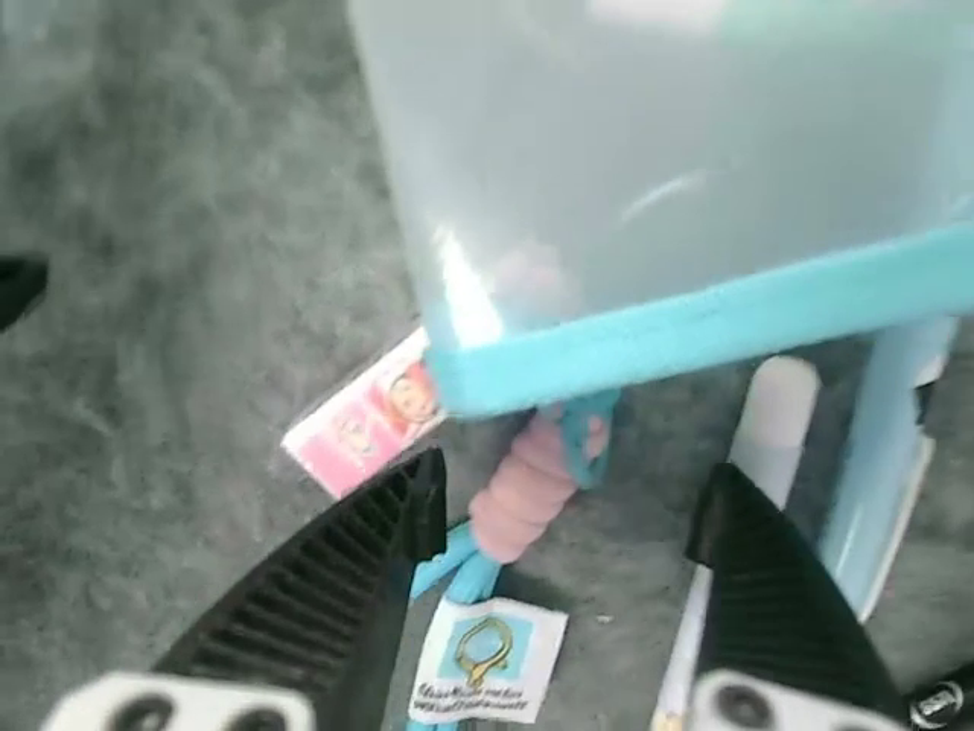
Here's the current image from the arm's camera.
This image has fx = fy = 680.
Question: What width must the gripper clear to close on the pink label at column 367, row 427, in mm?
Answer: Just about 15 millimeters.

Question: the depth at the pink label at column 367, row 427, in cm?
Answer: Roughly 12.4 centimeters.

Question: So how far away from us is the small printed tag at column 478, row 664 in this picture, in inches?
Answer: I'd say 6.0 inches.

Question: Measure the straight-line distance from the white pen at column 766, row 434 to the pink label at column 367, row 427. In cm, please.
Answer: Roughly 7.8 centimeters in a straight line.

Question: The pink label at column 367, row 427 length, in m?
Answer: Best guess, 0.029 meters.

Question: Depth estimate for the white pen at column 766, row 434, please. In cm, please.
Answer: About 13.7 centimeters.

